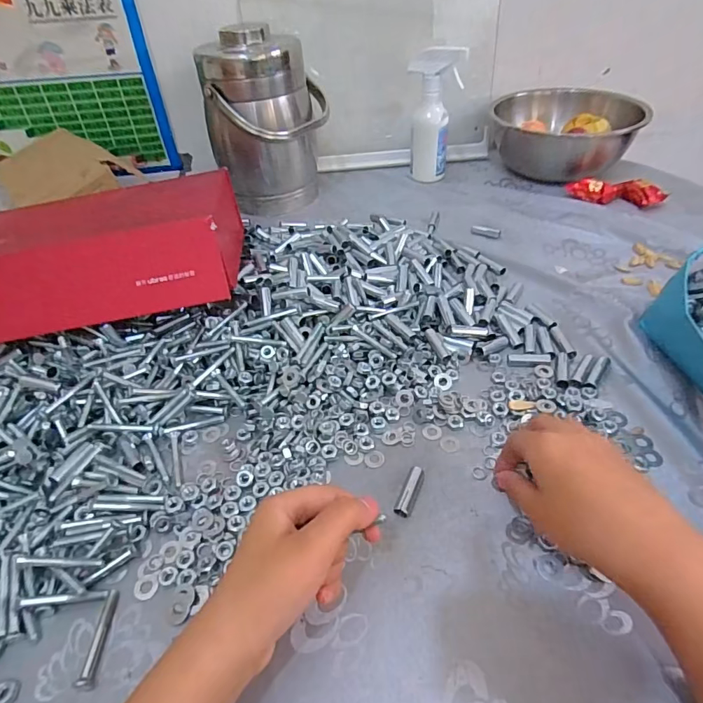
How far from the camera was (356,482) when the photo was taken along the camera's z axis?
368 mm

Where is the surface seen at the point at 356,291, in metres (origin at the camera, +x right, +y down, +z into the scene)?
(0.006, -0.064, 0.497)

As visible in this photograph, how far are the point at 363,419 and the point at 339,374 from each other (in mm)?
52

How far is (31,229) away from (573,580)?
578 millimetres

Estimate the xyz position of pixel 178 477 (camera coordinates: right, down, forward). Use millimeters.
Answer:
(-142, 103, 378)

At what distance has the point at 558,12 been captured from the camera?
778 millimetres

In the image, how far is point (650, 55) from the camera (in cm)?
84.3

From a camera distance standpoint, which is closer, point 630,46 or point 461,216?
point 461,216

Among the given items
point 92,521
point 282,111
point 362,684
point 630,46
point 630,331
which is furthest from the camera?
point 630,46

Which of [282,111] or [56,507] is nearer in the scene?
[56,507]

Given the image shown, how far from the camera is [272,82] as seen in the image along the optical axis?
2.110 ft

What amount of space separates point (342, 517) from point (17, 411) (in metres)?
0.334

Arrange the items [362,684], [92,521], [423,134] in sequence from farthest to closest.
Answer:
1. [423,134]
2. [92,521]
3. [362,684]

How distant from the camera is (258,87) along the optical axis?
63.9 centimetres

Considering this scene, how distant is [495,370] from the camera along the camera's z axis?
0.444m

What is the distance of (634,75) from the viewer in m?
0.857

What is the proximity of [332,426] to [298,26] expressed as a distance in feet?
2.194

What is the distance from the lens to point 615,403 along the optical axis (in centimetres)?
40.4

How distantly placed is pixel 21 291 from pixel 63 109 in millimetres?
443

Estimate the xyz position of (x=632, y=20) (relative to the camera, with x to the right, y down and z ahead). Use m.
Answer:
(0.490, -0.577, 0.807)

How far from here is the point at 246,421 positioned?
41.3cm

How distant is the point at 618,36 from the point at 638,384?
0.743m

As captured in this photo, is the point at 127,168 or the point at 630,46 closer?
the point at 127,168
